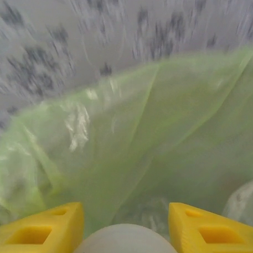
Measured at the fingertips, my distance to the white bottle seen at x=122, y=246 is 22 mm.
